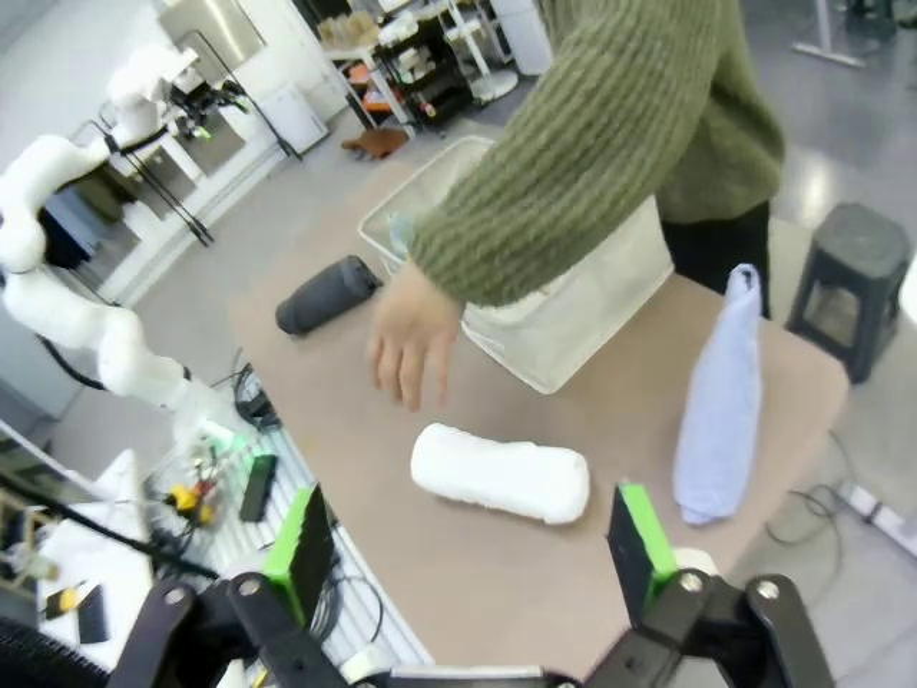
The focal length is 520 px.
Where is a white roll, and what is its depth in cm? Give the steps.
Pixel: (523, 479)
Edges: (493, 508), (506, 444)
Size in the image = √((506 − 493)² + (508 − 444)²) = 65 px
True size ≈ 7.6 cm
Depth = focal length × true size ÷ size in the image = 520 × 7.6 ÷ 65 = 60.8 cm
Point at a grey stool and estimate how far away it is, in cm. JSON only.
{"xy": [861, 254], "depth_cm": 106.1}
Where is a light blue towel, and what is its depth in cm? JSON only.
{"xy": [718, 440], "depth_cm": 47.7}
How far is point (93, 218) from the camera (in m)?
3.441
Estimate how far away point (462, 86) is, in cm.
322.8
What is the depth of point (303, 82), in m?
4.017
